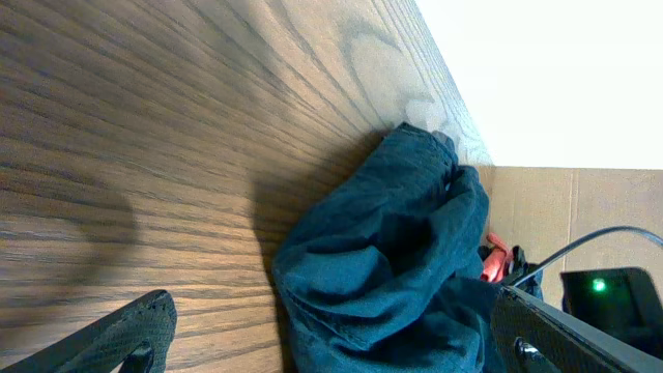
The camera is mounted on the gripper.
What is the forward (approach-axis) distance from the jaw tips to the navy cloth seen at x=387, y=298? 62 millimeters or so.
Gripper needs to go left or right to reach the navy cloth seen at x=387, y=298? From what I can see, right.
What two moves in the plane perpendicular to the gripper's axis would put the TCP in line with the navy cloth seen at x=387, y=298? Move the gripper 29 millimeters to the right and 58 millimeters down.
